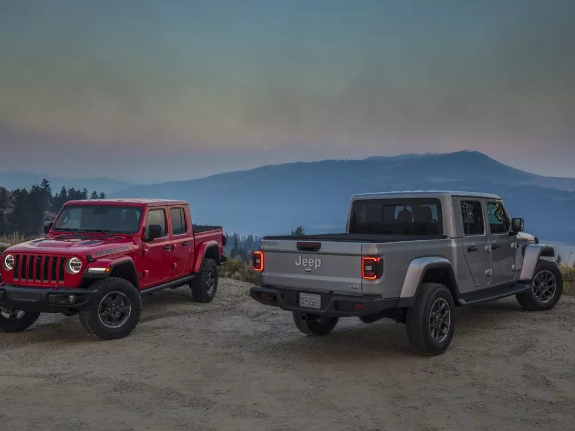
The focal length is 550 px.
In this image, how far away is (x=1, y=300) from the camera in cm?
752

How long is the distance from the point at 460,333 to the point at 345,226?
2.44 metres

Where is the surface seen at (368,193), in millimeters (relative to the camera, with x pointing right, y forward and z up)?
(1278, 8683, 341)

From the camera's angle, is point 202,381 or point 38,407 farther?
point 202,381

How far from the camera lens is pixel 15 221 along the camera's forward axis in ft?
203

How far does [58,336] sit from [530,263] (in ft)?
26.0

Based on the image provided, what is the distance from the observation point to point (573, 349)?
7.67 m

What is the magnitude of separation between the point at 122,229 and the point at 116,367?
311cm

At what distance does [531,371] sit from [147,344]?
4.98 metres

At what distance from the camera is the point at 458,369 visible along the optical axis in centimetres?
654

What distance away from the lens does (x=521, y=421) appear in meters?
4.89

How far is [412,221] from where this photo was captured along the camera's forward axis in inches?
327

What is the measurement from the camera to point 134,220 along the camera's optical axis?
9152mm

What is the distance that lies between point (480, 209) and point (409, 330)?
9.14 feet

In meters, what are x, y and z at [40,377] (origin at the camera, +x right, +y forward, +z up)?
(-2.74, 5.98, -1.80)

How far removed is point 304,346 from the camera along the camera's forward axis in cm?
775

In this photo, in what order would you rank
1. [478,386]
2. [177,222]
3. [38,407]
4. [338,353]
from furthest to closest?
[177,222]
[338,353]
[478,386]
[38,407]

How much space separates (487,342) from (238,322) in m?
4.06

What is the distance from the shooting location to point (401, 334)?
28.0 ft

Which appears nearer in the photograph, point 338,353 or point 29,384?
point 29,384

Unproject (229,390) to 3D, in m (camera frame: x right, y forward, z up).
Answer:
(-0.60, 5.69, -1.83)

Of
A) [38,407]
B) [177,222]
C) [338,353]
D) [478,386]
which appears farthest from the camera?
[177,222]

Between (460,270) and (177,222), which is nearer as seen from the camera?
(460,270)
